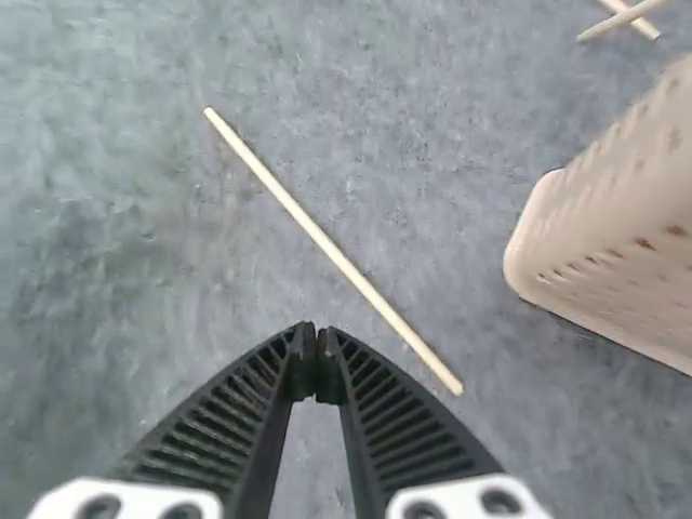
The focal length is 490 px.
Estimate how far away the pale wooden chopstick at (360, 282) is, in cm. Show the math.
Physical size ≈ 19.8 cm
Opposite edges: (204, 109), (461, 393)
Size in the image = √((461 − 204)² + (393 − 109)²) = 383 px
Depth = focal length × physical size / size in the image = 490 × 19.8 / 383 = 25.3 cm
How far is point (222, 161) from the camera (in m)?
0.257
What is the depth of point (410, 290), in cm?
24.6
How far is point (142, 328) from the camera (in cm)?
24.4
